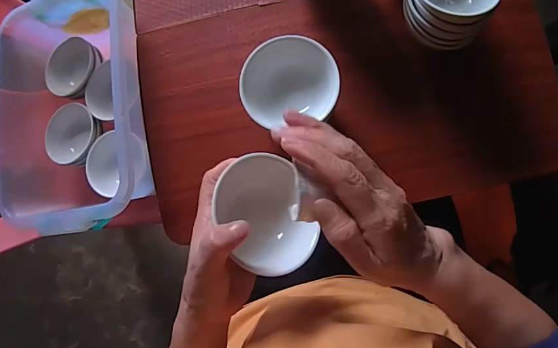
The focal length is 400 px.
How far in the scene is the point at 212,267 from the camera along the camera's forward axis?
0.969 ft

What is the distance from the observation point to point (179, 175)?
0.488 metres

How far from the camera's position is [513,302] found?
0.304 metres

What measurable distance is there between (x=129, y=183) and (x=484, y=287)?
15.02 inches

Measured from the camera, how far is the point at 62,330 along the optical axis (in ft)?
3.340

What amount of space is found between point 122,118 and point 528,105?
1.677 feet

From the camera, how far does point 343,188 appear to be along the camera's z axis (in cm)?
24.5

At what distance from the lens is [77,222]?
454 millimetres

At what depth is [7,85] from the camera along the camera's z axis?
520 millimetres

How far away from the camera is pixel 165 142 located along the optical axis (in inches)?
19.42

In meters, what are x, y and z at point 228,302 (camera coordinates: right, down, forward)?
(-0.045, 0.113, 0.341)

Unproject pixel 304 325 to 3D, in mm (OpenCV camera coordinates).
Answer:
(24, 146, 368)

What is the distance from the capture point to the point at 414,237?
270mm

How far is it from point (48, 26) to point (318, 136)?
52.5 cm

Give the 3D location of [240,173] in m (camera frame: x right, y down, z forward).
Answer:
(-0.034, -0.001, 0.349)

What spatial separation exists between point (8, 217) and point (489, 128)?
643mm
